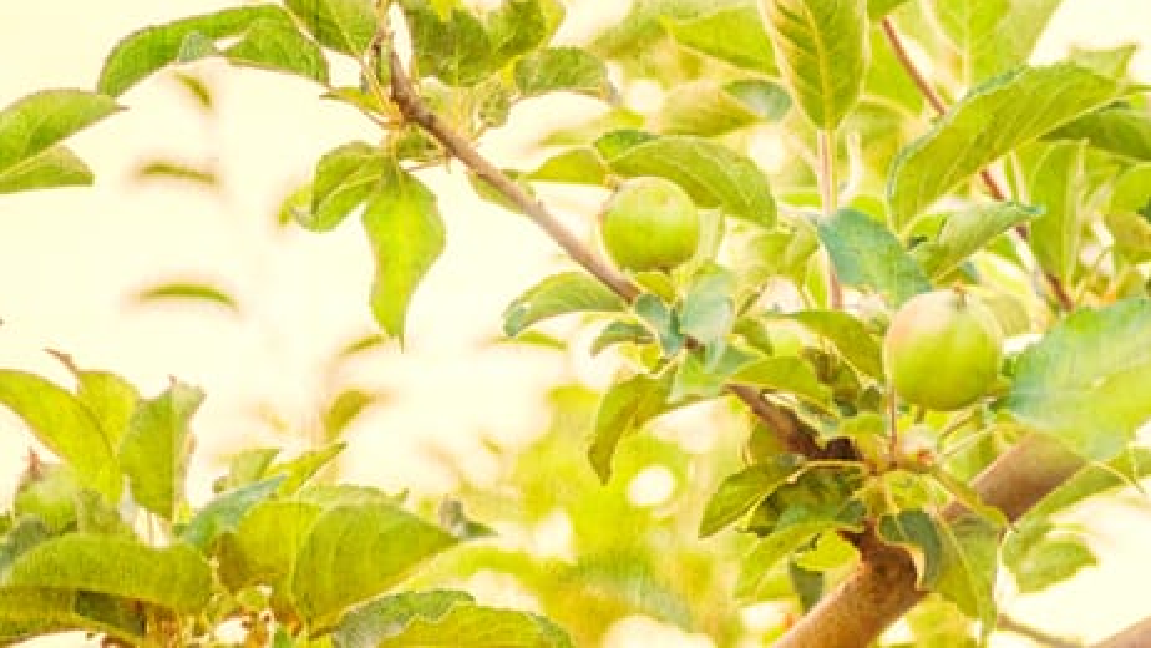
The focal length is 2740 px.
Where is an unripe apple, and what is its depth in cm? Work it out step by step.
Position in the image: (942, 350)
Edge pixels: (915, 405), (967, 297)
Span in pixels = √((967 − 915)² + (405 − 297)²) = 120 px
Actual span ≈ 3.7 cm
Depth = focal length × actual span / span in pixels = 2740 × 3.7 / 120 = 84.5 cm
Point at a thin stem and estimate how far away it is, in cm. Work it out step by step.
Position in the image: (985, 173)
Edge pixels: (883, 21), (1072, 307)
Span in pixels = √((1072 − 883)² + (307 − 21)²) = 343 px
Actual span ≈ 14.7 cm
Depth = focal length × actual span / span in pixels = 2740 × 14.7 / 343 = 117.4 cm
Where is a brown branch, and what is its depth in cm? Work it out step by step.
Position in the image: (574, 247)
Edge pixels: (394, 88), (823, 452)
Span in pixels = √((823 − 394)² + (452 − 88)²) = 563 px
Actual span ≈ 18.6 cm
Depth = focal length × actual span / span in pixels = 2740 × 18.6 / 563 = 90.5 cm
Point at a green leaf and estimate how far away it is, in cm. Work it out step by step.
Position in the image: (990, 130)
Edge pixels: (888, 193), (1092, 71)
Span in pixels = √((1092 − 888)² + (193 − 71)²) = 238 px
Actual span ≈ 8.2 cm
Depth = focal length × actual span / span in pixels = 2740 × 8.2 / 238 = 94.4 cm
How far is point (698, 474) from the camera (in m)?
1.257
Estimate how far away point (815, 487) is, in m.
0.925
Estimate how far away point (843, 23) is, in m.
0.928
